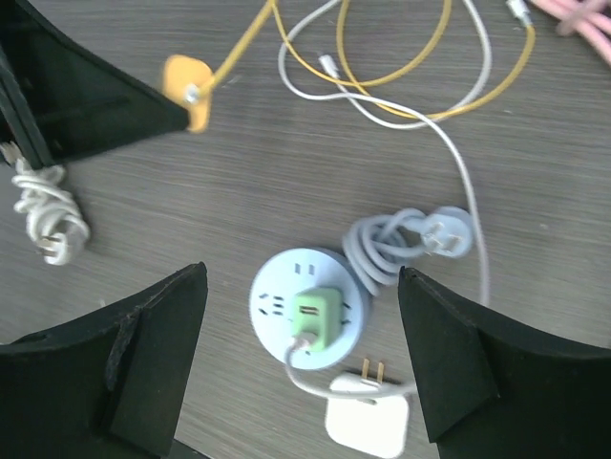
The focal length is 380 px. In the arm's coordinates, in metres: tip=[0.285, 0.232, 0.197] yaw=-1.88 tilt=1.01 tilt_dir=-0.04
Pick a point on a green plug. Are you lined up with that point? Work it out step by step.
Green plug: pixel (317, 306)
Where the gripper would land if it went straight down: (372, 268)
Error right in the image ≈ -0.034 m
Error up in the image ≈ -0.026 m
Image right, in the arm's axes = (cos(yaw), sin(yaw)) = (cos(-1.88), sin(-1.88)) = (-0.304, -0.953)
Image up, in the arm's axes = (-sin(yaw), cos(yaw)) = (0.953, -0.304)
Move = error right * image right + error up * image up = -0.034 * (-0.304, -0.953) + (-0.026) * (0.953, -0.304) = (-0.014, 0.040) m
Goal = tip + move = (0.285, 0.232) + (-0.014, 0.040) = (0.271, 0.272) m
Length of the move = sqrt((-0.014)^2 + 0.040^2) = 0.042 m
Lined up (within 0.02 m)? 0.042 >= 0.02, so no
